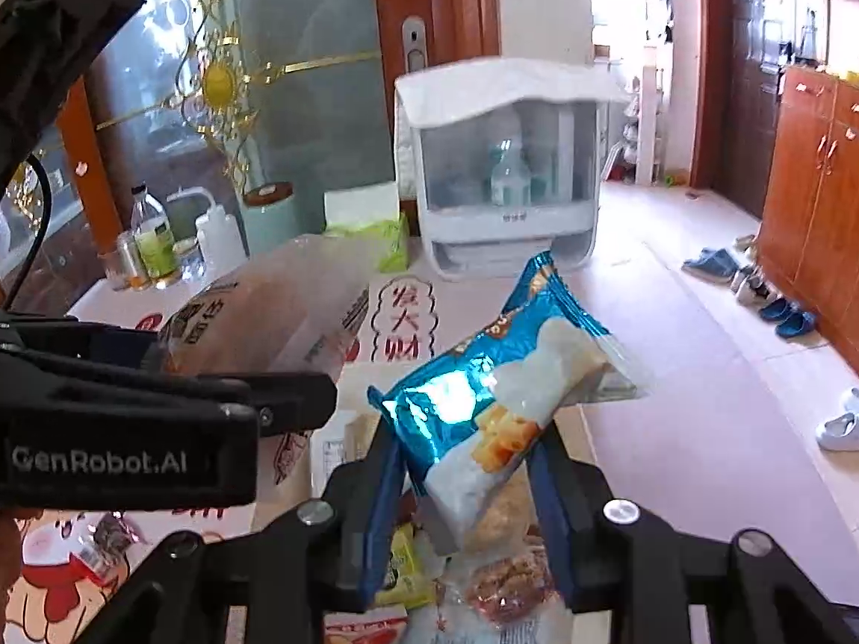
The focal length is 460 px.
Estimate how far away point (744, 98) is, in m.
2.361
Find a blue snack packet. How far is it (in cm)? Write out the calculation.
Position in the image: (465, 417)
Endpoints: (409, 471), (595, 320)
Apparent span = sqrt((595 - 409)^2 + (471 - 320)^2) = 240 px
Real span: about 6.0 cm
Depth = focal length * real span / apparent span = 460 * 6.0 / 240 = 11.5 cm
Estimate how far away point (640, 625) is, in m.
0.048
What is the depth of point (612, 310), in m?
0.582
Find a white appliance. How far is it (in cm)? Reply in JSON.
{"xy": [482, 127], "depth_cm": 55.8}
